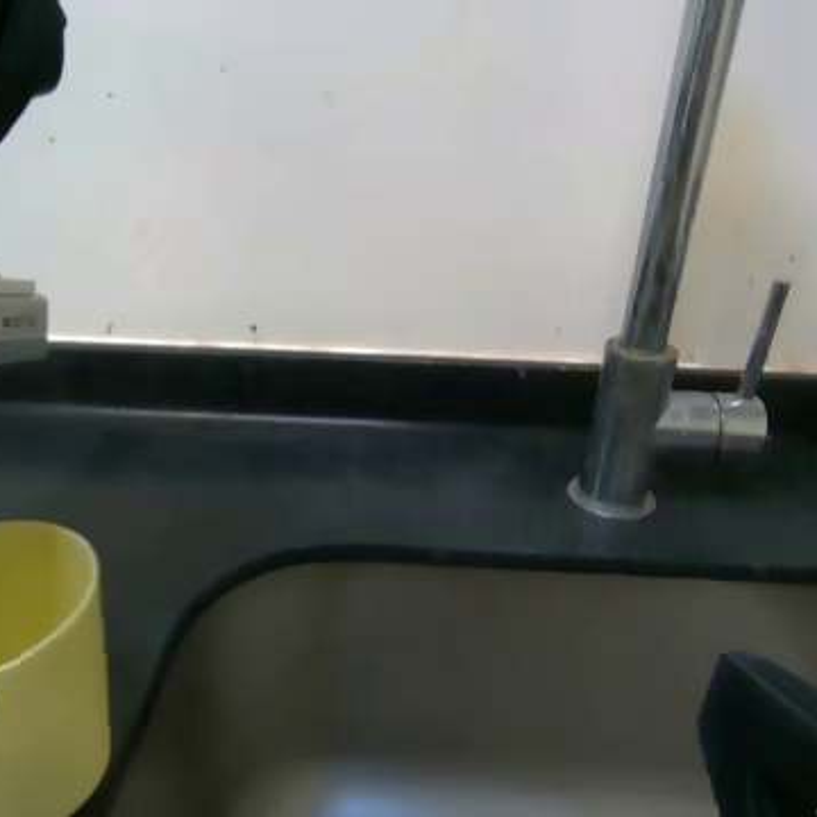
If the yellow plastic cup's image x-coordinate (increasing rightward) were mistakenly reported using the faucet's, would the value be too small or too large?
(1) too large
(2) too small

(1) too large

To pass between the faucet and the yellow plastic cup without going around either, which side of the yellow plastic cup should the fingers skim past, right or left?
(1) right
(2) left

(1) right

In top-left-origin pixel coordinates, would checking whether the y of the faucet exceeds the y of the yellow plastic cup return true?
(1) yes
(2) no

(2) no

